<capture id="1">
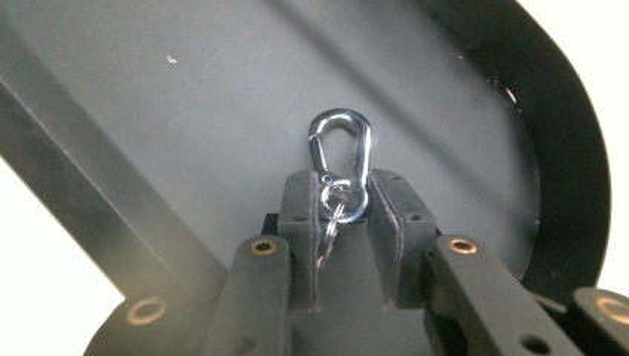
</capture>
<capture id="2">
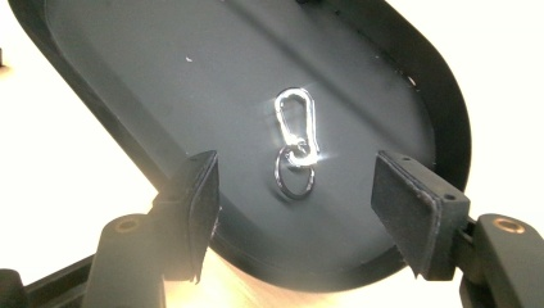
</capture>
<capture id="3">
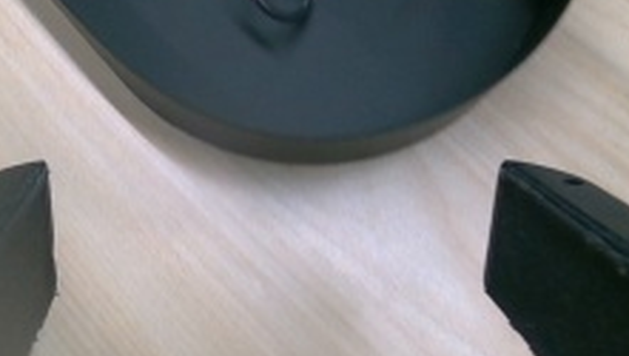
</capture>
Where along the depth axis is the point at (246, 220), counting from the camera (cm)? 17.9
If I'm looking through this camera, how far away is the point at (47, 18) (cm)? 18.7
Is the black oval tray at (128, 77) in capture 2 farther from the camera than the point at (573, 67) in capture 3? Nope.
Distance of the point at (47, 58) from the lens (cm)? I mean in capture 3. 18.4
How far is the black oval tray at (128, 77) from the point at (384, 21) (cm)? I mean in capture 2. 15.7
